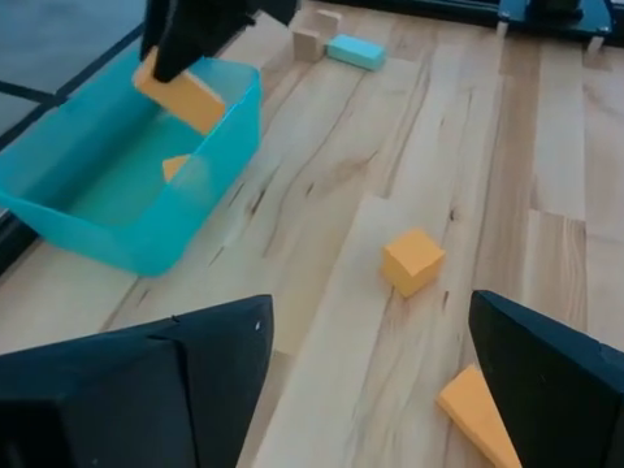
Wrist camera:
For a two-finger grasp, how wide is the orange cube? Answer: 1.6 inches.
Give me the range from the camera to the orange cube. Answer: 11.0 inches.
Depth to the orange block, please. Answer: 9.2 inches.
